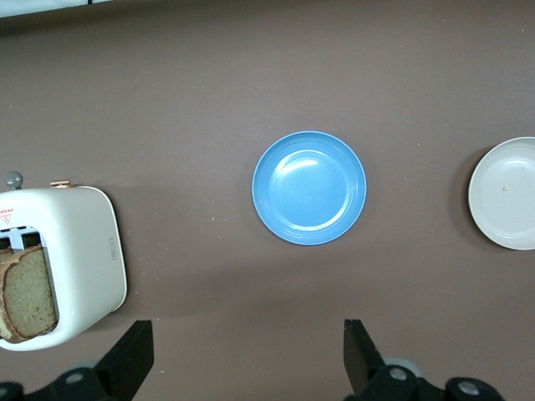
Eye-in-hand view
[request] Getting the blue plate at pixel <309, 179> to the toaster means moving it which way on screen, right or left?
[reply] Left.
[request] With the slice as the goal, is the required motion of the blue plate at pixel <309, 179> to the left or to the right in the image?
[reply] Left.
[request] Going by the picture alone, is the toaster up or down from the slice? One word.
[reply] Up.
